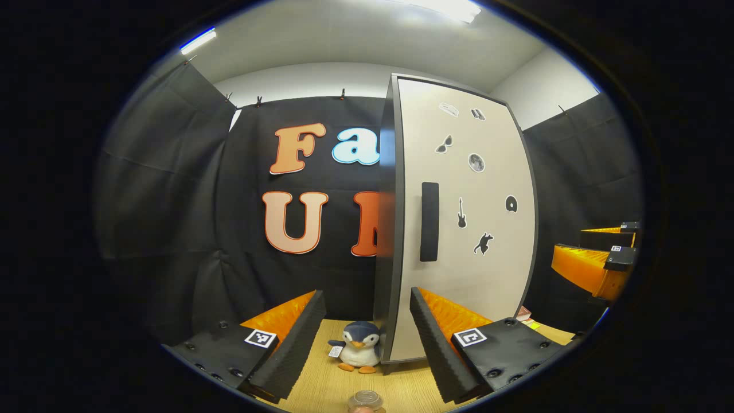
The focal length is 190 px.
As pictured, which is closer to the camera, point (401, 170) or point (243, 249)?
point (401, 170)

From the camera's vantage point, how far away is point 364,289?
705 mm

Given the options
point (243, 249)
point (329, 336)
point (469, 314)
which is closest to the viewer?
point (469, 314)

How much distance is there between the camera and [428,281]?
0.295 m

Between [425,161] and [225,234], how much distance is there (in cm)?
91.3

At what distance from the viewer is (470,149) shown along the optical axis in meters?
0.315

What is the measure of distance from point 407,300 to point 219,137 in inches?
46.26

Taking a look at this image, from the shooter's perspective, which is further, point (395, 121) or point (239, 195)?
point (239, 195)

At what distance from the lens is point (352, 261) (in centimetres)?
71.4

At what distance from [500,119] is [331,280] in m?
0.878

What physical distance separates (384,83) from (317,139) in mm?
631

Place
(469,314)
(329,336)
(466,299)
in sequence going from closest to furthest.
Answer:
(469,314) → (466,299) → (329,336)

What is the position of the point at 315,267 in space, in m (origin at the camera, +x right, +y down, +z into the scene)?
(-0.209, 0.278, 0.720)

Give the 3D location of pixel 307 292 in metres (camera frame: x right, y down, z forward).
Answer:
(-0.260, 0.420, 0.715)

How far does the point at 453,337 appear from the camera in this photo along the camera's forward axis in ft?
0.213

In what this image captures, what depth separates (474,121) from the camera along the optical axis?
0.325 m

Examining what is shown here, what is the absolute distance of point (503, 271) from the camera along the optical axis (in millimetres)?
291

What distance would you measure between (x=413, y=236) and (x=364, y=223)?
1.395 ft

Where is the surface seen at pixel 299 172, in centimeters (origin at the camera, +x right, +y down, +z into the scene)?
(-29.2, -18.9, 76.5)

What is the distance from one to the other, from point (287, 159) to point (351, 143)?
0.318m

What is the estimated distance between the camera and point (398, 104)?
1.103 ft

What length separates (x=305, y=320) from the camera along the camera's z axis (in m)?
0.094
